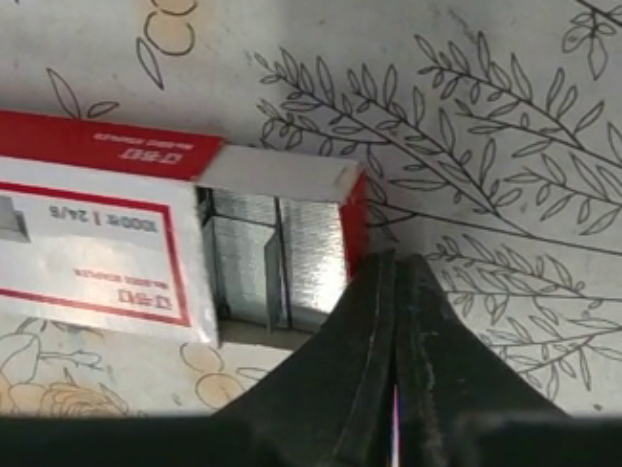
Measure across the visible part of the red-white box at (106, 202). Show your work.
True span ≈ 3.9 cm
Endpoints: (91, 326), (116, 125)
Span in the image = √((116 − 91)² + (326 − 125)²) = 203 px
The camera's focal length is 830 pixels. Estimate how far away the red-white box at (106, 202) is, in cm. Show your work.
Distance from the camera = focal length × true span / span in the image = 830 × 3.9 / 203 = 15.9 cm
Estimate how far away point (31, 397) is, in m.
0.201
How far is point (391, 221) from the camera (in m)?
0.147
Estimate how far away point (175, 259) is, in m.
0.143
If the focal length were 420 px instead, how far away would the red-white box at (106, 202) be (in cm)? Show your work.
Distance from the camera = focal length × true span / span in the image = 420 × 3.9 / 203 = 8.1 cm
